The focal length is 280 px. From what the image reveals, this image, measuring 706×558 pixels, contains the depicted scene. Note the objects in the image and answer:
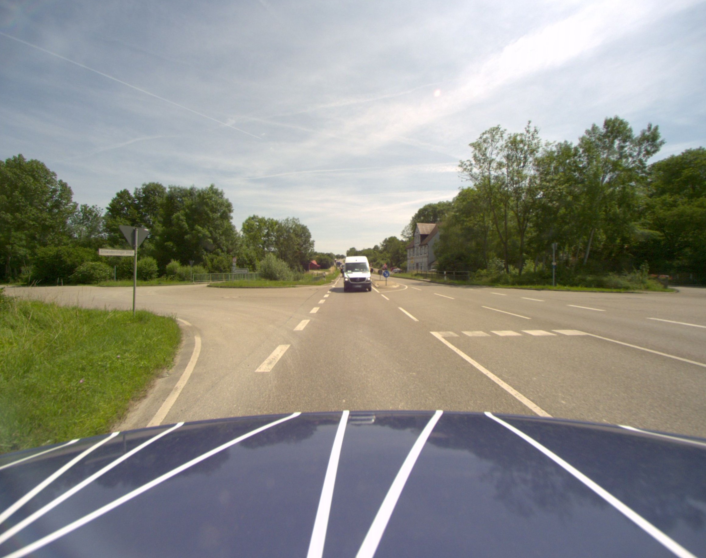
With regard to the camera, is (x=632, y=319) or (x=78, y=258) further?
(x=78, y=258)

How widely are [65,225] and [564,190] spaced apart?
249 ft

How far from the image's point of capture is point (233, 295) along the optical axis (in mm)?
18226

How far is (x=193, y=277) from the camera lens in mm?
31769

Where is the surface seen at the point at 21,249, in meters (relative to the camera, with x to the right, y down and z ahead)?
(-53.64, -4.73, 43.08)

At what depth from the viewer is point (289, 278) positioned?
3262 cm

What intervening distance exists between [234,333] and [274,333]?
3.67 ft

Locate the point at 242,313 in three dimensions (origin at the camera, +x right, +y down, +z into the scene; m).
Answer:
(-4.44, 1.38, 10.94)

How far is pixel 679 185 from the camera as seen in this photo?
59839 mm

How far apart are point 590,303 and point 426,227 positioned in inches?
2515

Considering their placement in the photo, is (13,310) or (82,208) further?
(82,208)

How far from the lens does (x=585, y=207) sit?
25.1 m

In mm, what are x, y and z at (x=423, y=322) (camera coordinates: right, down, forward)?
(2157, 1341, 8586)

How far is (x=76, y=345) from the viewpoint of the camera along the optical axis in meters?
6.06

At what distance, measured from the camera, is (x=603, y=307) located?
38.7 feet

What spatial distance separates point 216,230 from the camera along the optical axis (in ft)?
129

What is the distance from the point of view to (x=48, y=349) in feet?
20.1

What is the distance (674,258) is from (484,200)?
20.2m

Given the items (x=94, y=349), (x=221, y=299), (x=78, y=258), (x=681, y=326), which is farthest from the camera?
(x=78, y=258)

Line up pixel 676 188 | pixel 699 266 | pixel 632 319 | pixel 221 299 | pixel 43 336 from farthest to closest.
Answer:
pixel 676 188 → pixel 699 266 → pixel 221 299 → pixel 632 319 → pixel 43 336

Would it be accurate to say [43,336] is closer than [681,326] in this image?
Yes

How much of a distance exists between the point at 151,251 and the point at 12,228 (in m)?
31.0

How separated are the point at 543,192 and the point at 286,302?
1000 inches
